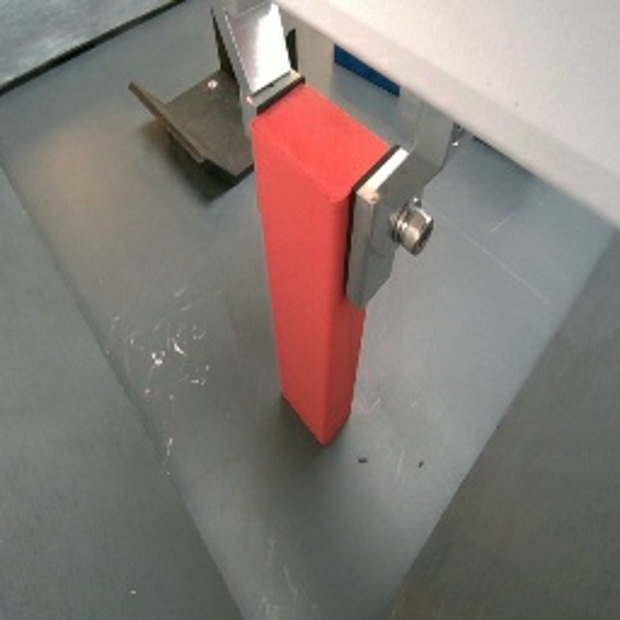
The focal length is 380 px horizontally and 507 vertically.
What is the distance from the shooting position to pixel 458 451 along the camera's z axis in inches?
8.84

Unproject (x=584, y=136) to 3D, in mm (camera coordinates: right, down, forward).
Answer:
(47, -22, 62)

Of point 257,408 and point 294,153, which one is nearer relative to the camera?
point 294,153

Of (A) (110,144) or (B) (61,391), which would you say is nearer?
(B) (61,391)

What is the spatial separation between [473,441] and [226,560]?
0.500ft

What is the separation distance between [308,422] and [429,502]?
3.01 inches

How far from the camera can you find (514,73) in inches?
2.61

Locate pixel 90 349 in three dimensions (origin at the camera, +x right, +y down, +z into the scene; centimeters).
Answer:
(-13.9, 2.0, 24.5)

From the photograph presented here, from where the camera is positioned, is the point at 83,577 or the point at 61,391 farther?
the point at 61,391

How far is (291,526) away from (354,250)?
0.462 feet

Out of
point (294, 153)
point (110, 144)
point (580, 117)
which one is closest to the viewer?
point (580, 117)

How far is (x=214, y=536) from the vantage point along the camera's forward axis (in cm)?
20.9

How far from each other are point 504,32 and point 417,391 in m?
0.20

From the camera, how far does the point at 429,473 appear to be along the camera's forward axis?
8.66 inches

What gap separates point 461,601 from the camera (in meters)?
0.16

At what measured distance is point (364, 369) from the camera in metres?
0.25

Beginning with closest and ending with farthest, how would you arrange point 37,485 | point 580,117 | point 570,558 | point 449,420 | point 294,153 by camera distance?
point 580,117 < point 294,153 < point 570,558 < point 37,485 < point 449,420

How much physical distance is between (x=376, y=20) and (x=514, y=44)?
3.1 cm

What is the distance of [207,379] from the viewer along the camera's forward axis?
0.25m

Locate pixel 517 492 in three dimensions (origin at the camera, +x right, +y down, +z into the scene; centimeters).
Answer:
(10.4, 6.7, 18.3)

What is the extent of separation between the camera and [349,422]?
23.5 centimetres

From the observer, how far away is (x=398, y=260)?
290 millimetres

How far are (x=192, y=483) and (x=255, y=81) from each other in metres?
0.17
